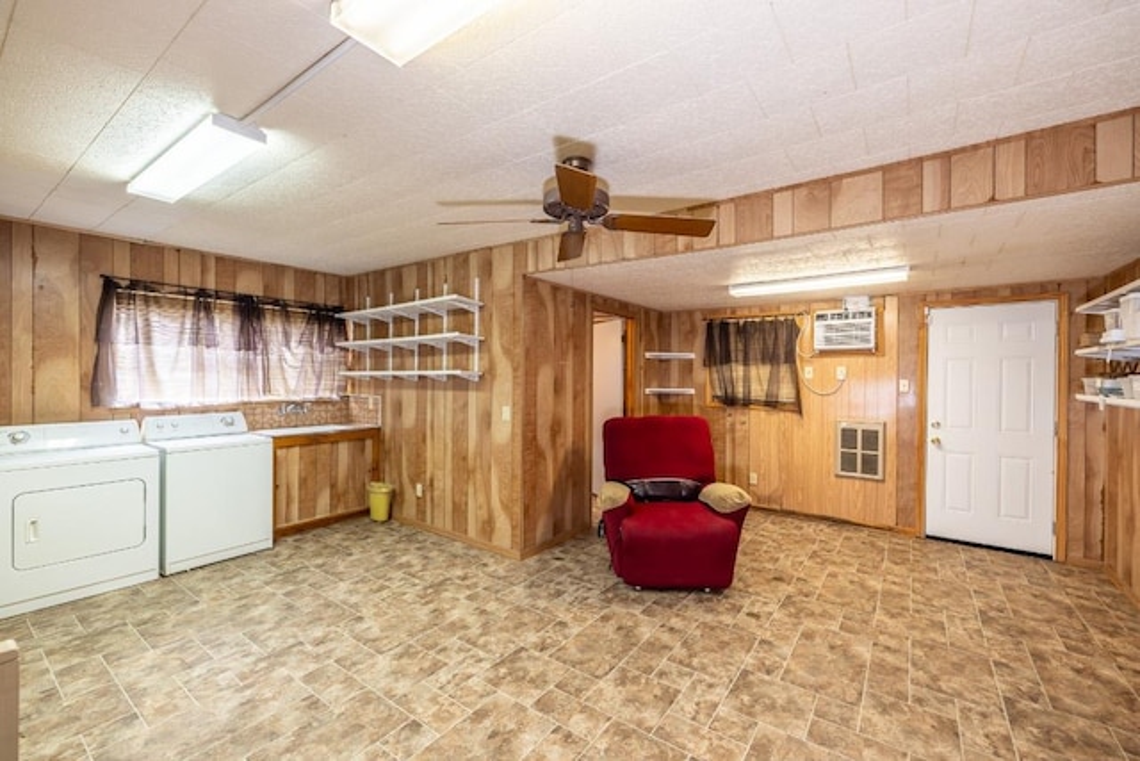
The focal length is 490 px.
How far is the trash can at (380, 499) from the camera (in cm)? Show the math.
Edges: (380, 481), (379, 522)
Actual span ≈ 38.9 cm
Span in pixels = √((380 - 379)² + (522 - 481)²) = 41 px
Distance = focal length · actual span / span in pixels = 490 · 38.9 / 41 = 464.9 cm
